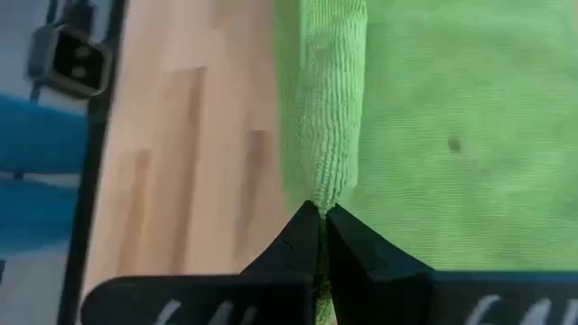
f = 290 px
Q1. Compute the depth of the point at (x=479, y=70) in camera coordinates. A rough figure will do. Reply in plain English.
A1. In this image, the depth of the point at (x=479, y=70) is roughly 18 cm.

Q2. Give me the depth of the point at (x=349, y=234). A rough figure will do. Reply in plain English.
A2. Looking through the camera, the point at (x=349, y=234) is about 8 cm away.

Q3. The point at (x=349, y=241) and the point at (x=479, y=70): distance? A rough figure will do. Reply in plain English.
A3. The point at (x=349, y=241) and the point at (x=479, y=70) are 16 cm apart.

